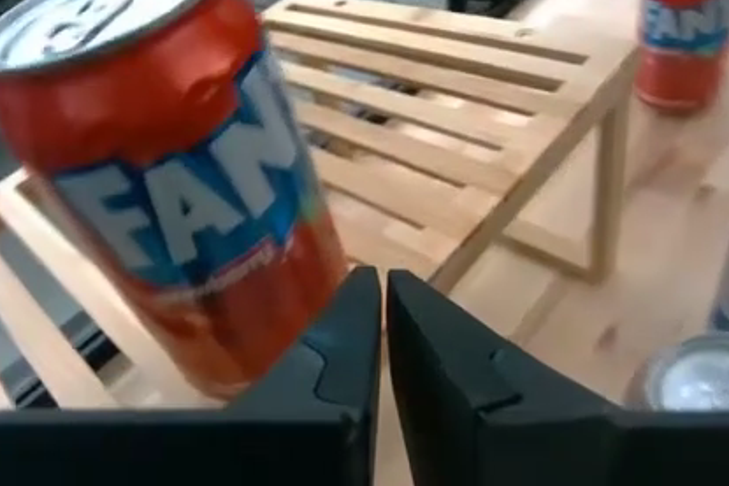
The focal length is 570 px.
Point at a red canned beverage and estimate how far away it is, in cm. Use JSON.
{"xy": [146, 123], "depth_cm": 11.2}
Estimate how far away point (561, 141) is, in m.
0.24
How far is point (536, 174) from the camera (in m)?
0.23
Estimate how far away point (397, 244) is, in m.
0.21
